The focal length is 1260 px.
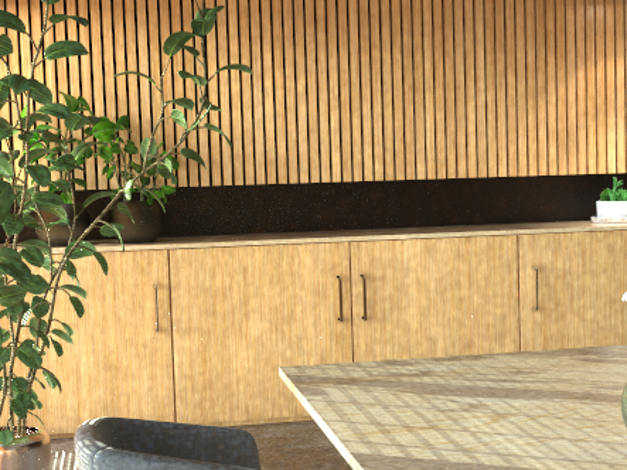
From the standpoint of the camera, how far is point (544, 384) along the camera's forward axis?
473 cm

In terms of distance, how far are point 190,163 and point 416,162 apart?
1673 millimetres

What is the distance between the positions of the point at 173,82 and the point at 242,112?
0.55 m

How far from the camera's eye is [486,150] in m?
9.64

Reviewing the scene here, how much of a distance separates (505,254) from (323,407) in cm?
462

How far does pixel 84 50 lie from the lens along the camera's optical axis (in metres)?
5.94

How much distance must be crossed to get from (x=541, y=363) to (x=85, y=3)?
4983 millimetres

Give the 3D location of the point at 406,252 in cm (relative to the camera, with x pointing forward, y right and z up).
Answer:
(875, 65, -12)

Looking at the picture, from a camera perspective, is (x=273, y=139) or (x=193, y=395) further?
(x=273, y=139)

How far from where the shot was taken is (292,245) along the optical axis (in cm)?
862

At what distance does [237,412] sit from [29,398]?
7.71 ft

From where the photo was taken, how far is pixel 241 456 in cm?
458

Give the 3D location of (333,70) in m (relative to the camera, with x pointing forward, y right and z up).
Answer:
(9.22, 0.15, 1.21)

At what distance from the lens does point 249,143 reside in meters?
9.15

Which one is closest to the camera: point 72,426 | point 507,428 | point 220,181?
point 507,428

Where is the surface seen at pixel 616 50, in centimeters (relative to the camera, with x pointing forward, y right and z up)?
(955, 233, 142)

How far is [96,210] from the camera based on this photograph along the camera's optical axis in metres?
9.20

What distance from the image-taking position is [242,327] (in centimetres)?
860

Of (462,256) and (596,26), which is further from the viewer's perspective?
(596,26)

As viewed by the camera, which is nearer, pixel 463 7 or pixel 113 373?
pixel 113 373

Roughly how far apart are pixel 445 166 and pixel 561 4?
1.52m

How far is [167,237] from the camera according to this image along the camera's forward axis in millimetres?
9291

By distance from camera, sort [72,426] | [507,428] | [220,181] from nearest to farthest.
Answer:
[507,428] → [72,426] → [220,181]
